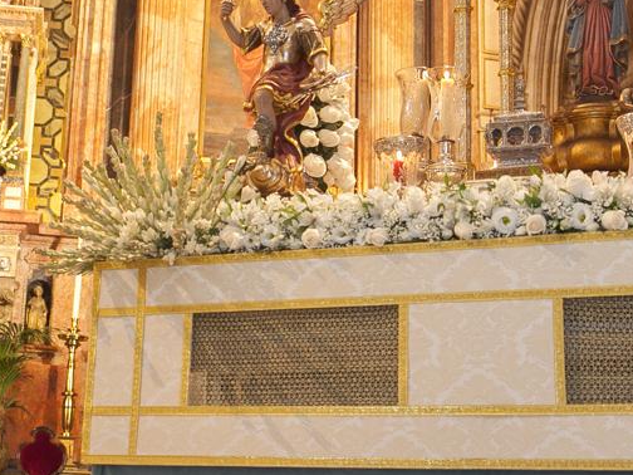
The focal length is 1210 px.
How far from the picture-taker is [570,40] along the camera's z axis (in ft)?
20.0

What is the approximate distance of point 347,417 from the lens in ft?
12.4

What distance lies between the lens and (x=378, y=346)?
3.84m

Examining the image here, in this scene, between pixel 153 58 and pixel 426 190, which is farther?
pixel 153 58

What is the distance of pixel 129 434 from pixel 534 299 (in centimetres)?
140

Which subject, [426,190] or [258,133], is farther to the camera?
[258,133]

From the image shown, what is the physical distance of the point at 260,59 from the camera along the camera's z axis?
5.85 m

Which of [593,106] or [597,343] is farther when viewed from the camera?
[593,106]

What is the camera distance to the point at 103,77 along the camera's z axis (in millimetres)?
12027

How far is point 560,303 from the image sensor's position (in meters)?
3.65

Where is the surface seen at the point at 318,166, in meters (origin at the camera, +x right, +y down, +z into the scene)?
(0.01, -0.30, 5.15)

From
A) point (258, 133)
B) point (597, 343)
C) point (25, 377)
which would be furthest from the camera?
point (25, 377)

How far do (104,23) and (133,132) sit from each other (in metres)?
1.26

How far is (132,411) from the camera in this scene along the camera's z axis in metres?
4.05

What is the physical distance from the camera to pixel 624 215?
11.9ft

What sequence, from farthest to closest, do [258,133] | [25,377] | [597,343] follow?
1. [25,377]
2. [258,133]
3. [597,343]

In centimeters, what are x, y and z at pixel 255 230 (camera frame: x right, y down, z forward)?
(-21, -2, 405)

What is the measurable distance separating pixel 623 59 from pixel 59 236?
22.5 ft

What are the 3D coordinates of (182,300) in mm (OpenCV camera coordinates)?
(-455, 215, 4079)

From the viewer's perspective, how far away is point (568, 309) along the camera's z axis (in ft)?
12.0

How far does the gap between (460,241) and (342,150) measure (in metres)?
1.73

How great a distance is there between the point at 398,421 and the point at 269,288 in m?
0.62

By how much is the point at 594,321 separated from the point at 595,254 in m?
0.20
